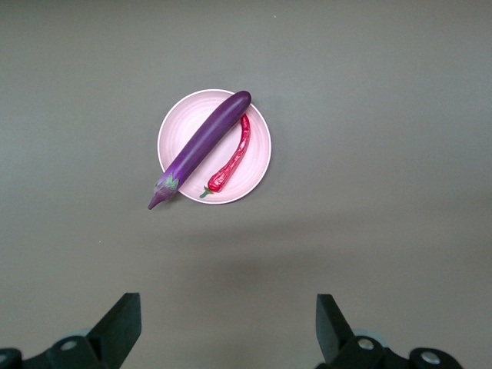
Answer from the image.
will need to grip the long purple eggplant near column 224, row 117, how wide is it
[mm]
~35 mm
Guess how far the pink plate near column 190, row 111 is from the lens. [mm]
~523 mm
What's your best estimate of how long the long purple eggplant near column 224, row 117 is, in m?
~0.246 m
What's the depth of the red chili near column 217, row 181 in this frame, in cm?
~51.8 cm
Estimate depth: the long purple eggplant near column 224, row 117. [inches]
~18.5 in
